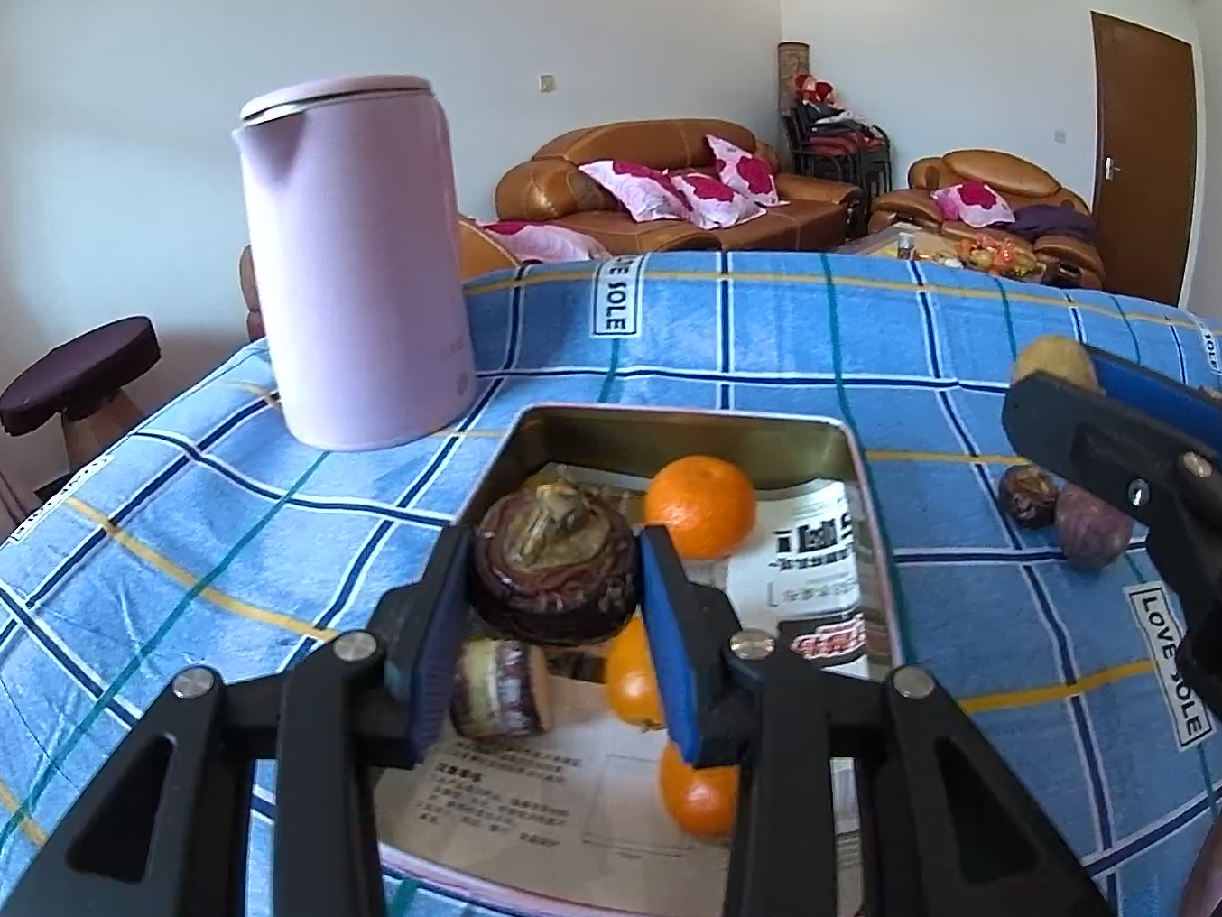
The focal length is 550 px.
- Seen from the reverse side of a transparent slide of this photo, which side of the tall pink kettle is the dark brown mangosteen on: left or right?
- left
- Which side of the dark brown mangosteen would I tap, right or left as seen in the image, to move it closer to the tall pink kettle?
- right
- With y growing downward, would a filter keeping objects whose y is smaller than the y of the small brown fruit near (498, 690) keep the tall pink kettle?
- yes
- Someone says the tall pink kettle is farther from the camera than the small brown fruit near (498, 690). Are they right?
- yes
